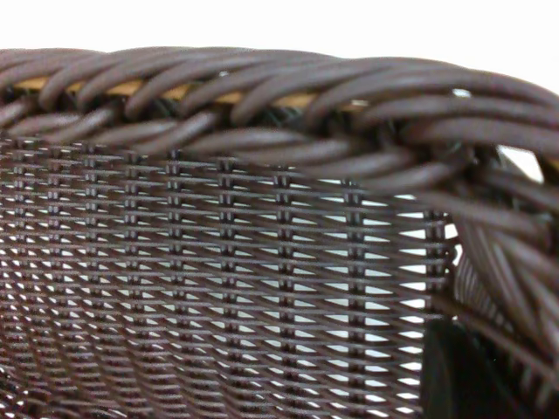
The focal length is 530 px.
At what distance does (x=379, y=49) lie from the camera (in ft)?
0.870

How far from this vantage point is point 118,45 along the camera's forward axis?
323 millimetres

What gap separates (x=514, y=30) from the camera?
0.797ft

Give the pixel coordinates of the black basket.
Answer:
(218, 262)

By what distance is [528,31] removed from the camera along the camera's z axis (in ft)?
0.790

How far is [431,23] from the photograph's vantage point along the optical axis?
0.839 feet

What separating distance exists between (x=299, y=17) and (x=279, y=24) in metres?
0.011

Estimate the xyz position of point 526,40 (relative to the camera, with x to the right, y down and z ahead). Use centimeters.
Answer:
(11.3, -7.8, 24.1)

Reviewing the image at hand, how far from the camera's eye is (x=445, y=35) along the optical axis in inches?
9.99

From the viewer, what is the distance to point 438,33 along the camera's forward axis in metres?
0.255

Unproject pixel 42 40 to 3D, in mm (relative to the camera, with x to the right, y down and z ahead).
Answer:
(-150, -112, 345)

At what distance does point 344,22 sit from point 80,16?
6.67 inches

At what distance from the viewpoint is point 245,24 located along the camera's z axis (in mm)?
291
